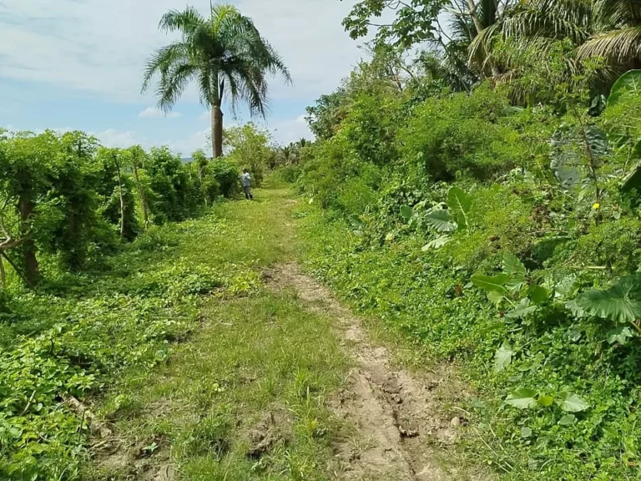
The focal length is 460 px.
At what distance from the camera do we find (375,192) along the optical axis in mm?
8255

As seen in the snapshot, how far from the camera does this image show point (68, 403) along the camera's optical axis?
308 cm

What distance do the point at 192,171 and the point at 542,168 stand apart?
1212cm

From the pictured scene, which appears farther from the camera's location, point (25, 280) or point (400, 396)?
point (25, 280)

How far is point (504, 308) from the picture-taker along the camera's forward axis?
3.68 meters

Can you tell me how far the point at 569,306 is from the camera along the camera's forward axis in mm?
2969

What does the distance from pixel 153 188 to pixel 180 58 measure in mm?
10308

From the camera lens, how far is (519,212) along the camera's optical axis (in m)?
3.77

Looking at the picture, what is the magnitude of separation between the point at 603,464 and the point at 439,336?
180cm

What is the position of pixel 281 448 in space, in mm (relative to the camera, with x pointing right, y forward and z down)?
(-222, 2676, 1211)

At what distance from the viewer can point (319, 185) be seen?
458 inches

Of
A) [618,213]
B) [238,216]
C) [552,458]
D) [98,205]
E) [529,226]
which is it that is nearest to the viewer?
[552,458]

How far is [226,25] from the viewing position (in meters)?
18.9

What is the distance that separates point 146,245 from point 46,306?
10.6 feet

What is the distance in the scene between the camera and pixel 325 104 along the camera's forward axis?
81.1ft

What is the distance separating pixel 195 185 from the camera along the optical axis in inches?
553

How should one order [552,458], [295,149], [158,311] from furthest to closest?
[295,149], [158,311], [552,458]

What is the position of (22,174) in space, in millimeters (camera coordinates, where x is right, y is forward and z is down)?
(-3467, 5543, -776)

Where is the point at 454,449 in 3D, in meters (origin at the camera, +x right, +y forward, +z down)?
(0.79, 2.66, 1.23)

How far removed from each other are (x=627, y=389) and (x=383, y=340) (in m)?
2.00

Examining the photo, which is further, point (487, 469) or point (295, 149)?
point (295, 149)

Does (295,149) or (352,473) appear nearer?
(352,473)

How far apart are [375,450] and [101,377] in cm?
213
